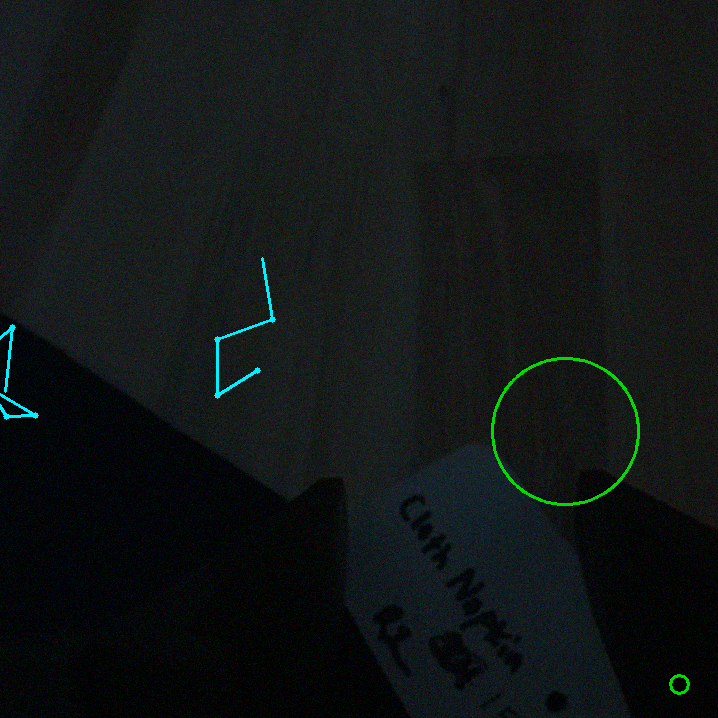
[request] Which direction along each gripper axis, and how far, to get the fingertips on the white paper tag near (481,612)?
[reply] Right 0.3 centimetres, down 1.2 centimetres and back 1.2 centimetres
